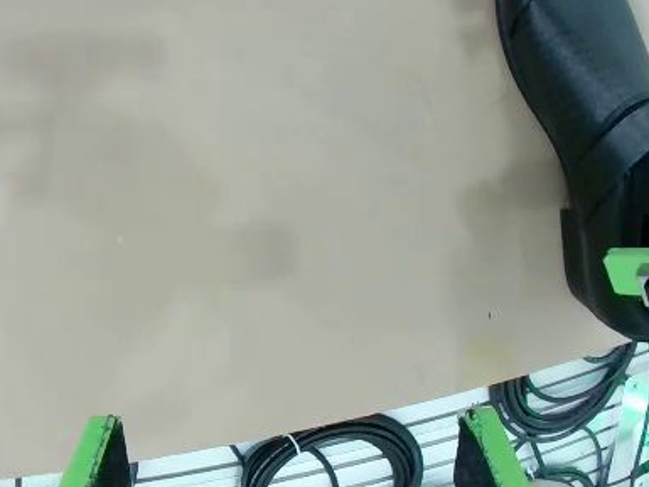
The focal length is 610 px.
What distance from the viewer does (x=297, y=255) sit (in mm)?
333

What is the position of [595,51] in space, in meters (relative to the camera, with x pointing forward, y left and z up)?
(0.282, -0.140, 0.098)

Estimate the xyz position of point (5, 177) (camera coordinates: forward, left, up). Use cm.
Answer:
(28.4, 16.4, 3.5)

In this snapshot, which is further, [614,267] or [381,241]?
[381,241]

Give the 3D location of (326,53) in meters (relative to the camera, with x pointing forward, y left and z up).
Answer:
(0.306, -0.002, 0.099)

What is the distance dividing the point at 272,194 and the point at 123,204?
78mm

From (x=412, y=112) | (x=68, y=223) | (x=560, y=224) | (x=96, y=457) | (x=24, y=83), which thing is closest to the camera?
(x=96, y=457)

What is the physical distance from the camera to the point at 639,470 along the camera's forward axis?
60.6 centimetres

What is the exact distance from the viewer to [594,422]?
62.4cm

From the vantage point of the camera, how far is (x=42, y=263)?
301 millimetres

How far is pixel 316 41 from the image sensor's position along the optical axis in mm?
303

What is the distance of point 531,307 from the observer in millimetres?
380

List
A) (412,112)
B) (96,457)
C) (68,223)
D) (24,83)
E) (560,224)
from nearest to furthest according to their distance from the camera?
1. (96,457)
2. (24,83)
3. (68,223)
4. (412,112)
5. (560,224)

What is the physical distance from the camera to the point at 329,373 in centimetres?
35.9

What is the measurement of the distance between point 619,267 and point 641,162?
5.3cm

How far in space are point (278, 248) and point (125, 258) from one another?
83 millimetres

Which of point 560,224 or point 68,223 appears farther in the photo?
point 560,224

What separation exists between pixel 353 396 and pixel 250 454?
8.06 inches

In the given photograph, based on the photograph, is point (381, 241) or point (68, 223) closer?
point (68, 223)

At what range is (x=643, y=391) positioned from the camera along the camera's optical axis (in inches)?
24.30

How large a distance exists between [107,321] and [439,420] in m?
0.367

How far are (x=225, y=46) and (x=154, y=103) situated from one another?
1.81 inches

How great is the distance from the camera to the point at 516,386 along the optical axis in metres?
0.566
